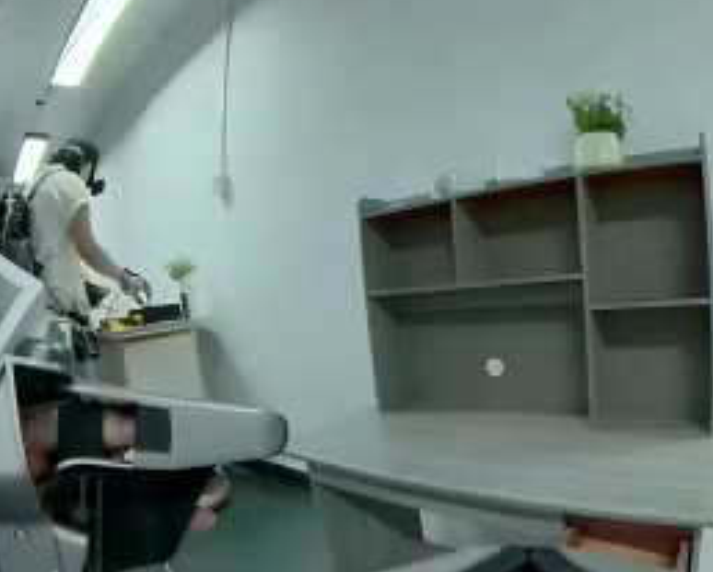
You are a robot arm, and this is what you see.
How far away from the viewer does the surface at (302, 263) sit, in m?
1.596 meters
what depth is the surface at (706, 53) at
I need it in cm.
63.6 centimeters
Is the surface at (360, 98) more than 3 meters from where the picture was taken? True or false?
false
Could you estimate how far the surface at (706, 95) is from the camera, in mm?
640 millimeters
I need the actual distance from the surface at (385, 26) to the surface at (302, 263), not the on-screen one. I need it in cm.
83.1 centimeters
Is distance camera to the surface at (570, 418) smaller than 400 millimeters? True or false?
false
